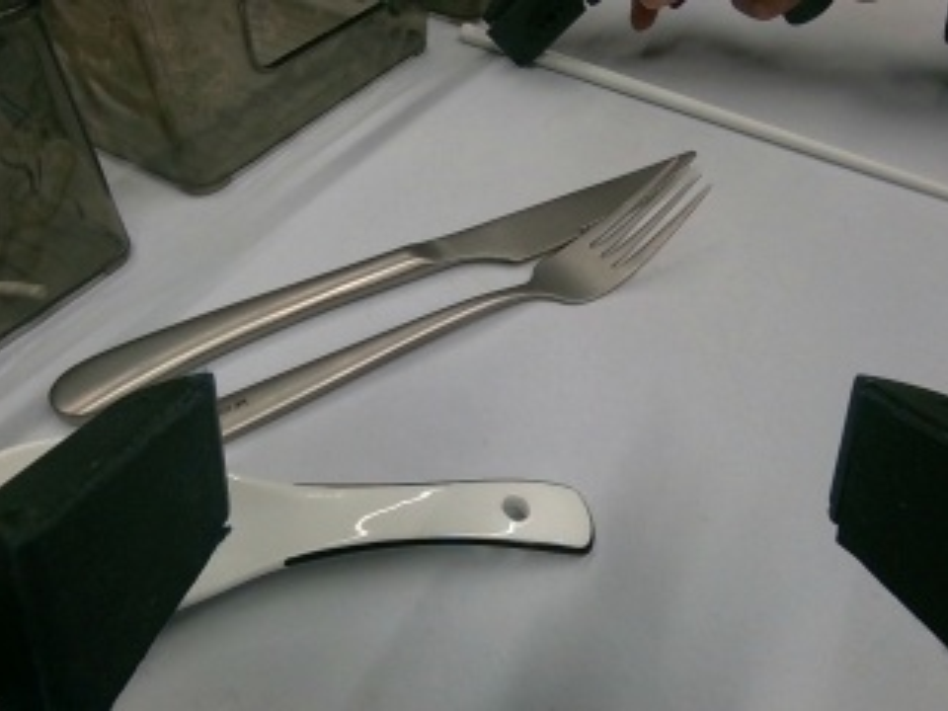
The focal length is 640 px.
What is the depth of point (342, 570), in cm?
14.3
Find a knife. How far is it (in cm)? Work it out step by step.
Location: (534, 229)
Edge pixels: (50, 398), (634, 192)
Span in the image = sqrt((634 - 50)^2 + (398 - 192)^2) = 619 px
Actual span ≈ 19.8 cm
Depth = focal length * actual span / span in the image = 640 * 19.8 / 619 = 20.5 cm
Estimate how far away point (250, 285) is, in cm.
20.0
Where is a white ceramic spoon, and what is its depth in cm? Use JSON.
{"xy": [297, 522], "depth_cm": 15.0}
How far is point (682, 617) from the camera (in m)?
0.14
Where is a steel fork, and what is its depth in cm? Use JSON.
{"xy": [579, 274], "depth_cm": 20.9}
